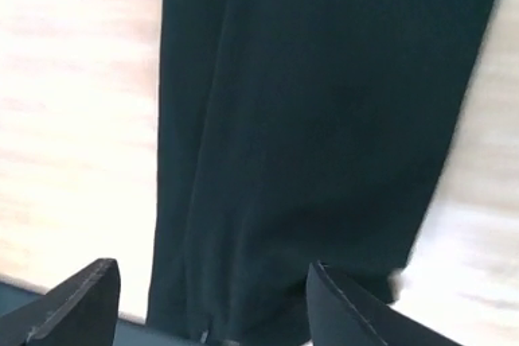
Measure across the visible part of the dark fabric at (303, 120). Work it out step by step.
Physical size ≈ 15.1 cm
Edges: (159, 114), (453, 128)
Size in the image = √((453 − 159)² + (128 − 114)²) = 294 px
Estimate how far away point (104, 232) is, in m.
0.335
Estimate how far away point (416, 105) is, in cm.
23.7
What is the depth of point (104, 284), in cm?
12.9
